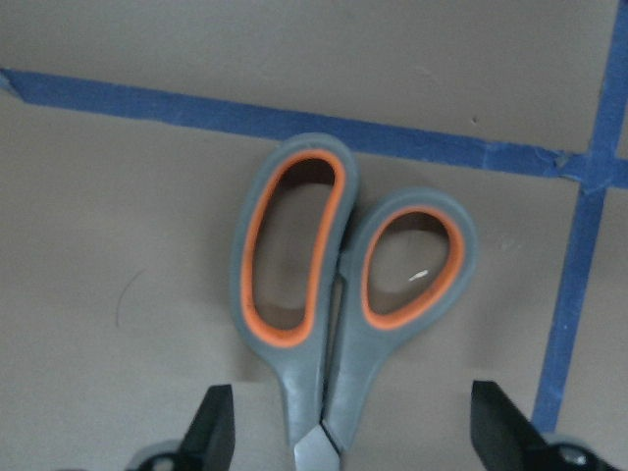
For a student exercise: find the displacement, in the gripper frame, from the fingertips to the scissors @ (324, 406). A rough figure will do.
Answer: Head 1 cm to the left, 0 cm down and 0 cm back.
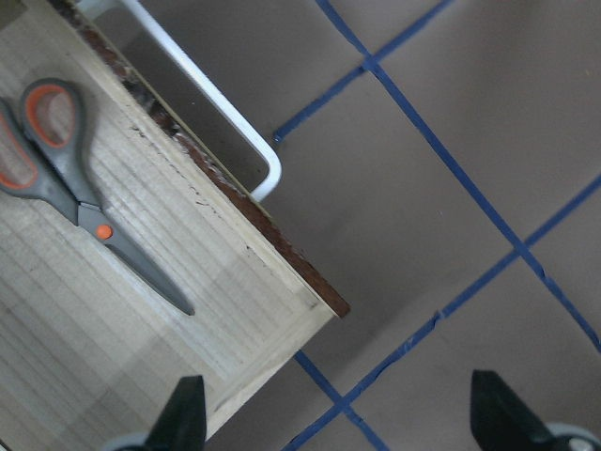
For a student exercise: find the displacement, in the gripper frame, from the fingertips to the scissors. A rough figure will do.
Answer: Head 19 cm to the left, 8 cm up and 14 cm forward.
